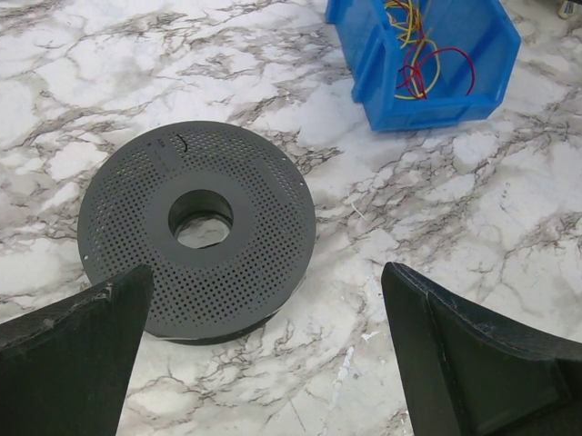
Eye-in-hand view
point (367, 159) camera depth ... 46.5 cm
distance between the black perforated spool at (198, 228) and point (245, 17) ... 30.9 cm
point (216, 183) distance from lens ... 35.1 cm
distance between point (216, 183) and point (273, 192) ... 5.1 cm
estimated depth of the black perforated spool at (198, 228) ... 40.1 cm
sensor-to-point (448, 55) distance ... 51.1 cm
camera range to point (245, 17) ... 52.8 cm
depth separation point (135, 265) to point (440, 149) ... 17.7 cm
